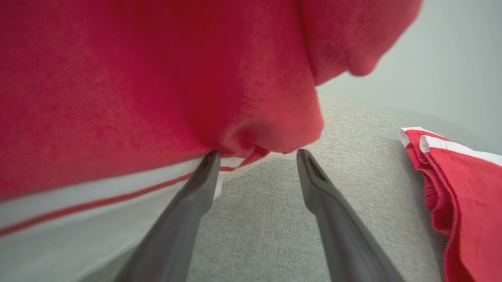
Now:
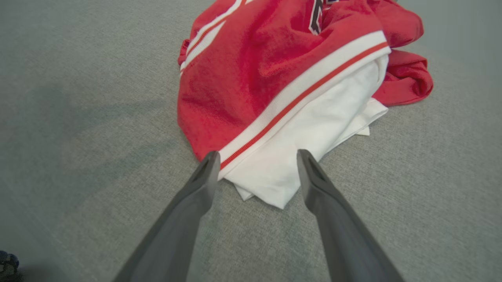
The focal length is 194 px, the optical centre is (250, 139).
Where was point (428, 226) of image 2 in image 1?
out of view
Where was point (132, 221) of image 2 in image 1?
out of view
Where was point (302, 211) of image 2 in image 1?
out of view
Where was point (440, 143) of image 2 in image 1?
[287, 220]
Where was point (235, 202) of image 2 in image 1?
out of view
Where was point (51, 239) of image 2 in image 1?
out of view
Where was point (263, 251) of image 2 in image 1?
out of view
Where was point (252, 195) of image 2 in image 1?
out of view
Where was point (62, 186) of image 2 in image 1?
out of view
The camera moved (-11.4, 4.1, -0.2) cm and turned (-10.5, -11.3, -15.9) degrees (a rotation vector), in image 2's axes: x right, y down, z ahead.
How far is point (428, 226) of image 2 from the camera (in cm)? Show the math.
In image 1: out of view, so can't triangulate
Estimated depth ~ 11.8 cm
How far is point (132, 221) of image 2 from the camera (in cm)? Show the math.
In image 1: out of view, so can't triangulate
Estimated depth ~ 12.0 cm
